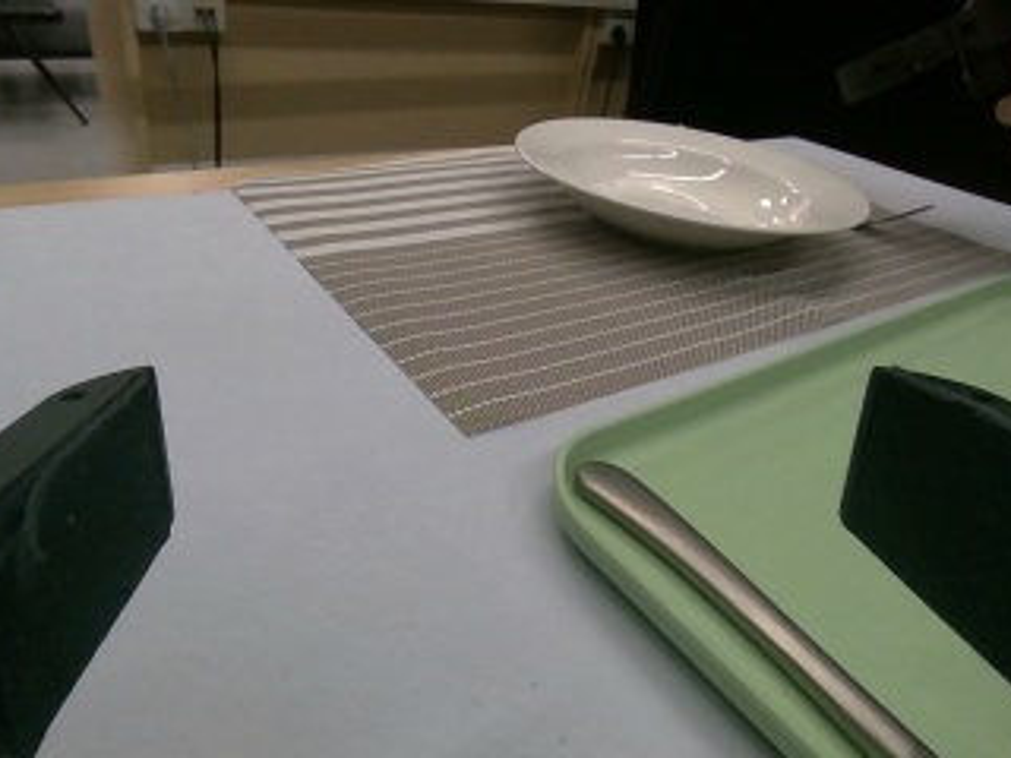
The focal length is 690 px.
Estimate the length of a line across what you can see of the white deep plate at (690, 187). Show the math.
Actual size ≈ 19.0 cm
Edges: (520, 150), (853, 224)
Size in pixels = sqrt((853 - 520)^2 + (224 - 150)^2) = 341 px
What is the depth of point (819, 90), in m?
1.227
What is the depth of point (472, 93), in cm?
179.4
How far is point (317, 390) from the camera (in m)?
0.253
